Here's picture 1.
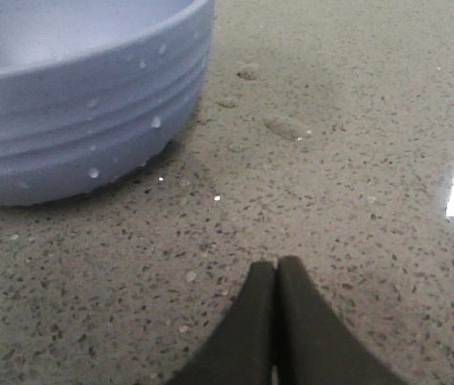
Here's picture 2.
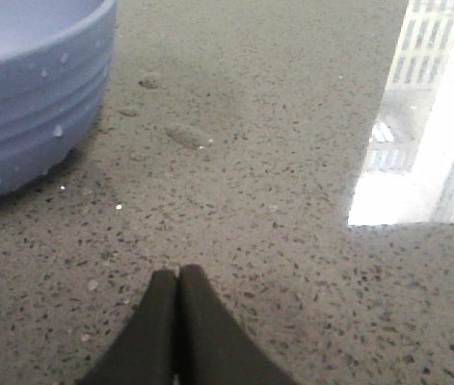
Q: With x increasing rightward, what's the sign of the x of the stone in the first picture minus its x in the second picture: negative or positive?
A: positive
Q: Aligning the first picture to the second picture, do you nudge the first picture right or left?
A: left
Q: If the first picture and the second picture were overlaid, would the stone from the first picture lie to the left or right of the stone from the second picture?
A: right
